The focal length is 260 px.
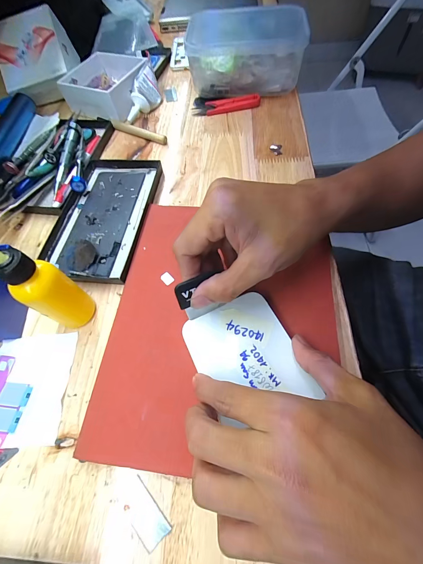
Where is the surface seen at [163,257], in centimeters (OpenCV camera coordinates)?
(-4.9, -2.5, 26.6)

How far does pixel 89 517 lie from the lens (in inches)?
6.97

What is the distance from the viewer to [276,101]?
397mm

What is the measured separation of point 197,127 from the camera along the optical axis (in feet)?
1.244

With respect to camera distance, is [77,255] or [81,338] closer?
[81,338]

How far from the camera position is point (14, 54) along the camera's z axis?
0.376 meters

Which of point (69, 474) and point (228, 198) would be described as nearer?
point (228, 198)

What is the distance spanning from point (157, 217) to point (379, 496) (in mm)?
278

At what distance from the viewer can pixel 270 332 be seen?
21.4 cm

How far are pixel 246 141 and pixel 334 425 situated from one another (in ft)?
1.157

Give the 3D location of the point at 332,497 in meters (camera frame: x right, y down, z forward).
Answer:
(0.054, 0.096, 0.116)

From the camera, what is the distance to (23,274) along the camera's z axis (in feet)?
0.590

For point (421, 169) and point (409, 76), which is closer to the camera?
point (421, 169)

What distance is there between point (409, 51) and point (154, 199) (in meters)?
1.700

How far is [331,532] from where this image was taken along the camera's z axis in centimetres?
11.4

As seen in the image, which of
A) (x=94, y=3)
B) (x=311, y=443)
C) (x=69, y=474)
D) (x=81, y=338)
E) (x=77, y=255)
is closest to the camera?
(x=311, y=443)

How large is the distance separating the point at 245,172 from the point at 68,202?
221 mm

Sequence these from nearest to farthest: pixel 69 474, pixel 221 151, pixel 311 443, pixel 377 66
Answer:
1. pixel 311 443
2. pixel 69 474
3. pixel 221 151
4. pixel 377 66

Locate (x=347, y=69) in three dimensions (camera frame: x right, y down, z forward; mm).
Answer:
(435, -677, 829)

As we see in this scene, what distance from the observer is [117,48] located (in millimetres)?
457

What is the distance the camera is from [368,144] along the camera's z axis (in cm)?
71.8

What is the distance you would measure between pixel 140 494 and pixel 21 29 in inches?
22.95

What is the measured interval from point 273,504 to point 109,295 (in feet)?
0.685
